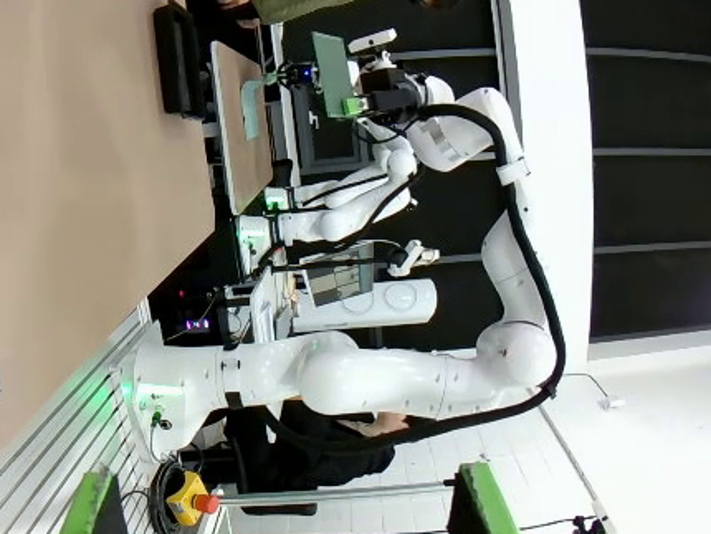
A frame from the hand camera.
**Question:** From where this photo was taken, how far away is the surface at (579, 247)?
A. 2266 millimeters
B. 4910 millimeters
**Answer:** B

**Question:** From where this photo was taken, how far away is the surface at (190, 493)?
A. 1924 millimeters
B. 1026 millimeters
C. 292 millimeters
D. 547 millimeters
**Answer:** B

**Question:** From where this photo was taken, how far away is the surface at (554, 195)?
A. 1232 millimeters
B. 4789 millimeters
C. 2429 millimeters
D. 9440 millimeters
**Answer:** B

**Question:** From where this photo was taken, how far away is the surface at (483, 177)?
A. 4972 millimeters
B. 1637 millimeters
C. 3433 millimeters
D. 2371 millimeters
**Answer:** A

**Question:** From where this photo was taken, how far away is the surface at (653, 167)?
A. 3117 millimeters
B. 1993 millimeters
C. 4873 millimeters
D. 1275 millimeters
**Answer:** C

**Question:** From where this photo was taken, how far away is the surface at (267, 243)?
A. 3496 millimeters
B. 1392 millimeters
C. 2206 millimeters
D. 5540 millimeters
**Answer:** C

